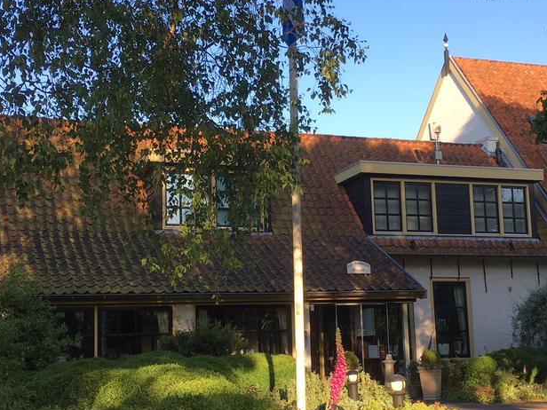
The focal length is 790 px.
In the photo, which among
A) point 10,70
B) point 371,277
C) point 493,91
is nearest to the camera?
point 10,70

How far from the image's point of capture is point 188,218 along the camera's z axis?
8434 millimetres

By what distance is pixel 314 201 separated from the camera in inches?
813

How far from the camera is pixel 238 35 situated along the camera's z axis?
877 cm

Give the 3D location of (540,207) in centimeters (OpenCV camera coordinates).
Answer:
(753, 6, 2198)

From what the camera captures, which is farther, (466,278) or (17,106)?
(466,278)

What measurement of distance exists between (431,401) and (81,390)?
9.43m

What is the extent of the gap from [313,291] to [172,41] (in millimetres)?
9076

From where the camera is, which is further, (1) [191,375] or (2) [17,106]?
(1) [191,375]

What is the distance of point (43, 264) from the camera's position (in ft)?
52.4

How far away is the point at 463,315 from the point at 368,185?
4092 millimetres

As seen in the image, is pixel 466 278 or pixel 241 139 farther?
pixel 466 278

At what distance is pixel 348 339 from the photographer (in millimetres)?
18450

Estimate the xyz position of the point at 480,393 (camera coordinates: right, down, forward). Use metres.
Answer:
(4.42, 4.03, 16.65)

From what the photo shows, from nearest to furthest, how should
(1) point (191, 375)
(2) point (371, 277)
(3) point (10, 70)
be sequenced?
(3) point (10, 70), (1) point (191, 375), (2) point (371, 277)

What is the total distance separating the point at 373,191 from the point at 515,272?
4.32 metres

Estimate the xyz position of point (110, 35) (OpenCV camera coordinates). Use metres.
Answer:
(-1.67, -1.75, 8.29)

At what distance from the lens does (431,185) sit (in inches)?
809

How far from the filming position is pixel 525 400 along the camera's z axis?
16699 mm

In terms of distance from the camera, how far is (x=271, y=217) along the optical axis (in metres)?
19.4

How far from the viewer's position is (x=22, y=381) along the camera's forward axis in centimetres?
1049

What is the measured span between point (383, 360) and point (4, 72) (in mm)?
12158

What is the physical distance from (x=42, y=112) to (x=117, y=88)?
782 mm
